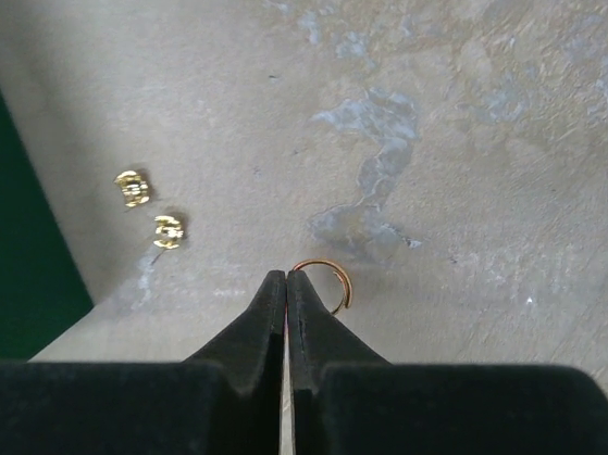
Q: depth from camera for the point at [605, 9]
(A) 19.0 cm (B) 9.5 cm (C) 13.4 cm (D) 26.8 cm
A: (C) 13.4 cm
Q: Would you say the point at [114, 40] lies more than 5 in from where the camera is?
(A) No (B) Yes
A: (B) Yes
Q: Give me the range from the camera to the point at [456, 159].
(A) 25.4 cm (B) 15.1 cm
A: (B) 15.1 cm
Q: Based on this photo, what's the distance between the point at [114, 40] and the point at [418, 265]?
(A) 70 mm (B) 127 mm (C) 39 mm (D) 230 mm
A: (B) 127 mm
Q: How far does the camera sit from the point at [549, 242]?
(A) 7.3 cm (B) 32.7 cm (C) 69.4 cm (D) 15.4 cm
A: (D) 15.4 cm
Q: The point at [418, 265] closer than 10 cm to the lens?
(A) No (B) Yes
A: (A) No
